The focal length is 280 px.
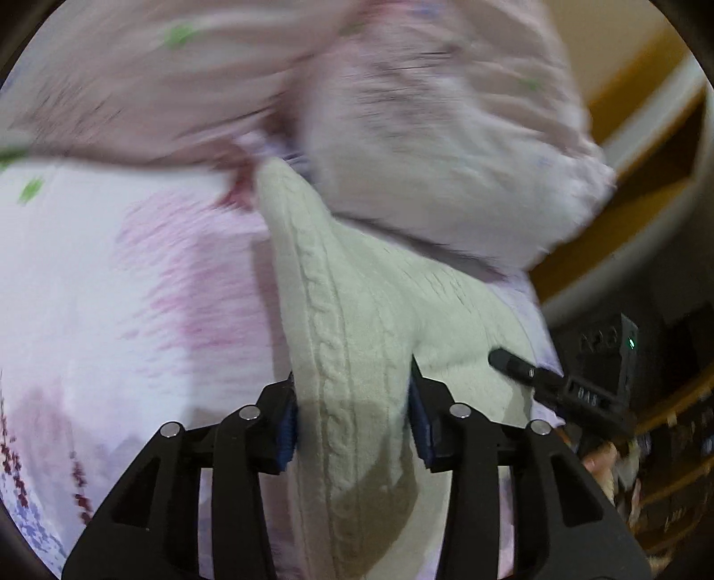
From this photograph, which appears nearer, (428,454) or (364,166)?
(428,454)

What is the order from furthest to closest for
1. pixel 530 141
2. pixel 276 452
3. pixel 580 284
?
pixel 580 284 > pixel 530 141 > pixel 276 452

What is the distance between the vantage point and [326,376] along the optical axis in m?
0.093

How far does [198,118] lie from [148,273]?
0.124 m

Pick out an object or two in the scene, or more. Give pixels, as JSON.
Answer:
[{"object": "wooden headboard", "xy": [634, 147]}, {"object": "small cream cable-knit garment", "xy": [353, 312]}, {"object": "bed sheet", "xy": [112, 290]}]

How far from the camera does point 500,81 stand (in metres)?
0.183

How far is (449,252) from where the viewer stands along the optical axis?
1.262 ft

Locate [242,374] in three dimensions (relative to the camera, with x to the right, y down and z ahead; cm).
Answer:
(-6.6, 4.9, 14.8)

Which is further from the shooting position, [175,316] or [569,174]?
[569,174]

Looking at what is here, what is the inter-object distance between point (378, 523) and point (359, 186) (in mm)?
252

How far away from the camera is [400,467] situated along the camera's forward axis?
96 mm

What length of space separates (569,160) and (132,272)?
1.622 ft

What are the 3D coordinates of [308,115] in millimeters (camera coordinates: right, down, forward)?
(-43, -159, 211)

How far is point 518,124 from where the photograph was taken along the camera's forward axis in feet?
0.718

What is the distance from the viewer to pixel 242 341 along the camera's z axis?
158mm

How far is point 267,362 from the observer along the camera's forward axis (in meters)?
0.160

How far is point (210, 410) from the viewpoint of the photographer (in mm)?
126

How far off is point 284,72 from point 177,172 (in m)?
0.127
